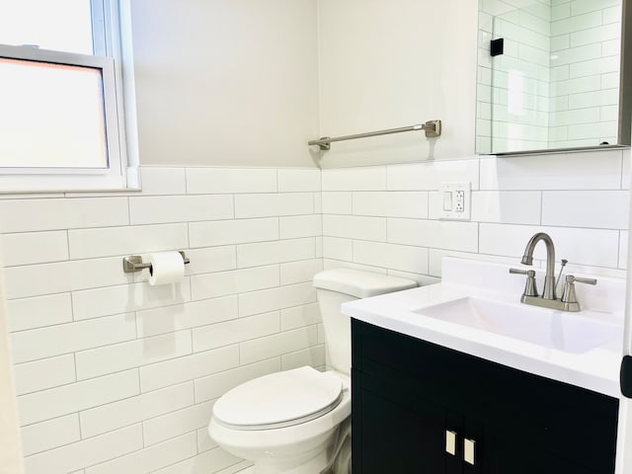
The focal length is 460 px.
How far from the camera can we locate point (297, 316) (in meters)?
2.01

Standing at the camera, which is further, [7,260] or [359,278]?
[359,278]

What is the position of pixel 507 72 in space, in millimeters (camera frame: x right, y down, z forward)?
(565, -486, 1354)

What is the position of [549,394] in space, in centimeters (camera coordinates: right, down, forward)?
(45, 30, 88)

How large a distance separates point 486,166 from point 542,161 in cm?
17

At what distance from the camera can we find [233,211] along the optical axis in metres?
1.78

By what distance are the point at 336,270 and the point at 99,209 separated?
35.4 inches

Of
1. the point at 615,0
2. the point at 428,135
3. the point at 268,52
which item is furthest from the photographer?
the point at 268,52

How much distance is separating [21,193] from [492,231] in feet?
4.68

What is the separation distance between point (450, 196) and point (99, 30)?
53.6 inches

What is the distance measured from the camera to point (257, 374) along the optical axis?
1903mm

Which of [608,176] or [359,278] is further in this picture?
[359,278]

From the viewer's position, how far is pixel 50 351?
1.43m

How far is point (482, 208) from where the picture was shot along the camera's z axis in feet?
4.73

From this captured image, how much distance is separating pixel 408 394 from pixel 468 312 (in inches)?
14.2

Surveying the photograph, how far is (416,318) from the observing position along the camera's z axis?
1155 mm

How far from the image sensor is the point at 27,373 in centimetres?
139

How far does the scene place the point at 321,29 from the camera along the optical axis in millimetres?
2016

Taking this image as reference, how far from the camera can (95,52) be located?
163cm

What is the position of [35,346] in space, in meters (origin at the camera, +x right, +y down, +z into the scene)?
(-0.86, 0.33, 1.40)

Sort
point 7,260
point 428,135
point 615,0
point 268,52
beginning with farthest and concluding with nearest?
point 268,52 > point 428,135 > point 7,260 > point 615,0

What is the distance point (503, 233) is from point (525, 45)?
542 mm
